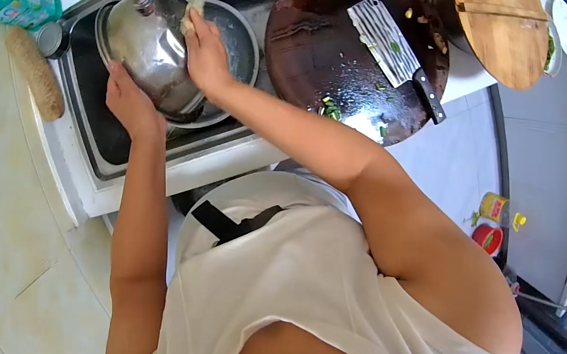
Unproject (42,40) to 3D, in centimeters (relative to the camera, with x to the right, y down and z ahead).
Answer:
(-52.1, -27.1, 42.5)

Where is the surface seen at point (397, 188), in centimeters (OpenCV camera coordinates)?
(12.5, 1.6, 31.0)

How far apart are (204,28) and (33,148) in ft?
1.461

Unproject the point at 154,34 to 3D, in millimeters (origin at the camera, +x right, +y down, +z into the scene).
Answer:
(-183, -197, 351)

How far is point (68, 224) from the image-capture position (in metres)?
0.520

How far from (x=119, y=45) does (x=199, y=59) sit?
14.7 centimetres

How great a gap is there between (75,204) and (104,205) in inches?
2.87

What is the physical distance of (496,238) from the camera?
1.479 meters

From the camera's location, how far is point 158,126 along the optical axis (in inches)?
14.80

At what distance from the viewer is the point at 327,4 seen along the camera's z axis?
0.478m

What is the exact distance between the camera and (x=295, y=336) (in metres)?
0.240

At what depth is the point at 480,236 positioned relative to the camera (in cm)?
152.4

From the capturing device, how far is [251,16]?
66.6 cm

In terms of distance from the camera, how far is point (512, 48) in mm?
403

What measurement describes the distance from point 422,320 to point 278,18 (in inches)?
20.06

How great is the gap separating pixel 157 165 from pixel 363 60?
1.333 feet

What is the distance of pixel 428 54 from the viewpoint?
1.688 feet
